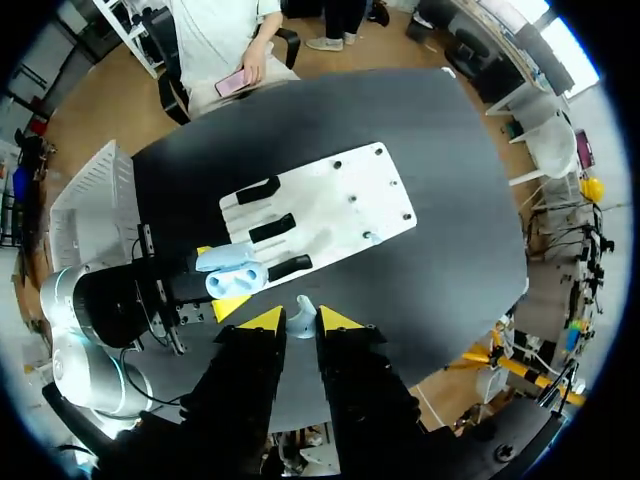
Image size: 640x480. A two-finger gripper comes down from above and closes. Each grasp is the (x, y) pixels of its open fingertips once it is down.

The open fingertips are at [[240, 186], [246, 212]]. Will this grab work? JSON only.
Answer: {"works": true}

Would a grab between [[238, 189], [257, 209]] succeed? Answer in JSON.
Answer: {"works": true}

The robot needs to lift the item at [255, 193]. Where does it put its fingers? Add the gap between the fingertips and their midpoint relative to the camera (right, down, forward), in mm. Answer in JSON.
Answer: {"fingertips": [[255, 181], [264, 206]], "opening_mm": 42, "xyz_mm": [-74, -61, 314]}

